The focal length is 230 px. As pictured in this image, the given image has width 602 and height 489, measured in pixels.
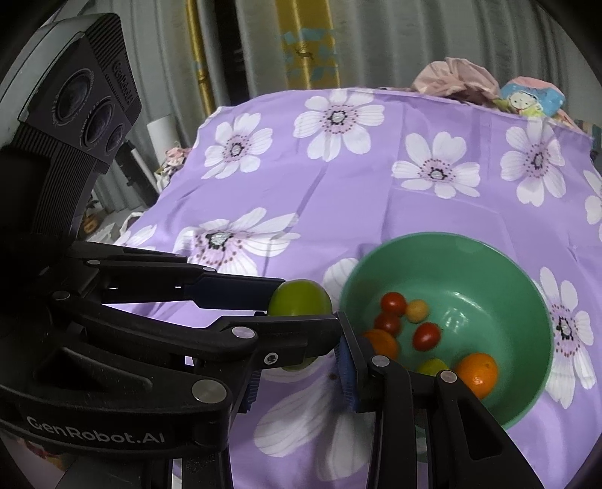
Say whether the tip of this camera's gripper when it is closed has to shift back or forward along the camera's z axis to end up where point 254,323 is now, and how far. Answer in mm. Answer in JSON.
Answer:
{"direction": "back", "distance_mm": 59}

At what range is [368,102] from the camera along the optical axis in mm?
504

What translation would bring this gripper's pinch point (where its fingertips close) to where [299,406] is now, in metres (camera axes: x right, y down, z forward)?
(-0.001, 0.087, 0.035)

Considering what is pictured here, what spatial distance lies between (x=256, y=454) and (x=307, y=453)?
0.05m

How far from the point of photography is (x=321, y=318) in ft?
0.28

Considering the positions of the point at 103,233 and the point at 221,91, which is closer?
the point at 103,233

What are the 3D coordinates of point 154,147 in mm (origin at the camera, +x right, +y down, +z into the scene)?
(-821, -627, 1014)

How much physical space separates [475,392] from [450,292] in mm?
127

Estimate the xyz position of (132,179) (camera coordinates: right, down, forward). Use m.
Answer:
(-1.073, -0.505, 1.136)

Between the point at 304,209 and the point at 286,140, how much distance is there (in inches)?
11.77

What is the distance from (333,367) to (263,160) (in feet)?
1.98

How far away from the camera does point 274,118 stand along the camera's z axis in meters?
0.60

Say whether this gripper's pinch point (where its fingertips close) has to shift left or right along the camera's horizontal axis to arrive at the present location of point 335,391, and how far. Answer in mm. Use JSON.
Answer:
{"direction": "right", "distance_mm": 27}

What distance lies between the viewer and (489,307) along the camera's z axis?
0.19m

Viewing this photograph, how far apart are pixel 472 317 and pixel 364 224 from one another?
212 millimetres

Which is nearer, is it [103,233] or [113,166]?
[103,233]

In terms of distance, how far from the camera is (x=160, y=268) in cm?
9.7

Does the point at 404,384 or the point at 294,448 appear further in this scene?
the point at 294,448

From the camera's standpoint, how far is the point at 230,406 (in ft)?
0.12

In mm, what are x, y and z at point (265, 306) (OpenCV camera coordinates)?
(-19, 26, 122)

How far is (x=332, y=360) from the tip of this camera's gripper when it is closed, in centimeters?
7.6

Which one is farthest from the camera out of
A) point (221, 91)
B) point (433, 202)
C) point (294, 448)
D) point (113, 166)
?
point (113, 166)

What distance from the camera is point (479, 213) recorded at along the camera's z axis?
1.160ft

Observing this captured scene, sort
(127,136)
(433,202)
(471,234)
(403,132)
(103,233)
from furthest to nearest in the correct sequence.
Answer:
(127,136)
(103,233)
(403,132)
(433,202)
(471,234)

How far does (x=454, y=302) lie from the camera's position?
22.0 cm

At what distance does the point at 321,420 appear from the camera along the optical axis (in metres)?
0.14

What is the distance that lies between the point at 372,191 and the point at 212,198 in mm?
374
